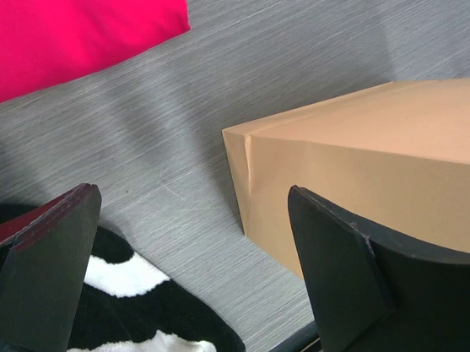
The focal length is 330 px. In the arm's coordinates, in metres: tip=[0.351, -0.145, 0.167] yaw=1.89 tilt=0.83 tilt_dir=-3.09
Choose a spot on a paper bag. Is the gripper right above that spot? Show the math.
Paper bag: pixel (382, 149)
Spot straight below the gripper: (146, 157)
Gap right in the picture ≈ 0.071 m
Gap up in the picture ≈ 0.021 m
Picture right, in the arm's axes = (cos(yaw), sin(yaw)) = (cos(1.89), sin(1.89)) = (-0.314, 0.949)
Picture up, in the arm's axes = (-sin(yaw), cos(yaw)) = (-0.949, -0.314)
Move = gap right × picture right + gap up × picture up = 0.071 × (-0.314, 0.949) + 0.021 × (-0.949, -0.314) = (-0.042, 0.061) m
New position = tip + move = (0.351, -0.145) + (-0.042, 0.061) = (0.309, -0.084) m
Distance to move = √((-0.042)² + 0.061²) = 0.074 m
Lined up (within 0.02 m)? 0.074 ≥ 0.02, so no
